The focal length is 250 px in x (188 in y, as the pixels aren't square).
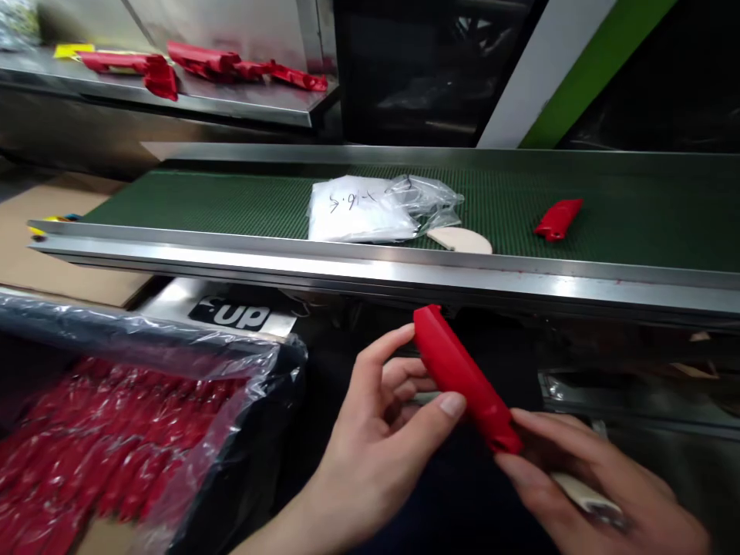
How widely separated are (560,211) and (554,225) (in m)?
0.04

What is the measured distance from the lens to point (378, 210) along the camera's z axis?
35.7 cm

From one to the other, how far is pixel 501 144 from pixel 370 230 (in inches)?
15.60

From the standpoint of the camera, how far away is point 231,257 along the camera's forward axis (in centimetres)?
36.9

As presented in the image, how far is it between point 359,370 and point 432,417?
54mm

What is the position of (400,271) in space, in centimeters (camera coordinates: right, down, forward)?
(4.0, -1.0, 31.6)

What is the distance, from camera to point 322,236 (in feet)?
1.18

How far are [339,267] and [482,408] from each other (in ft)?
0.80

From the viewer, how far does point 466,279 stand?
0.30 meters

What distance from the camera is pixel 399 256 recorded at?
0.32 meters

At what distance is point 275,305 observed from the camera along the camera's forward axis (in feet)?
1.91

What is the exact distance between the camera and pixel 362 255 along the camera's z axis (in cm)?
33.1

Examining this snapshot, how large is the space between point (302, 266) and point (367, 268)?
0.289 feet

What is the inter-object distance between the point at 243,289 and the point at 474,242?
0.55 meters

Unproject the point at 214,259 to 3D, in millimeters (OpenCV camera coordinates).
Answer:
(-224, -35, 371)

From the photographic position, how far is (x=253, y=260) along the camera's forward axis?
36.3cm

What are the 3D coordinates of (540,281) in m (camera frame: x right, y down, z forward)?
(0.210, 0.006, 0.287)

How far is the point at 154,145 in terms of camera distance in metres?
0.56
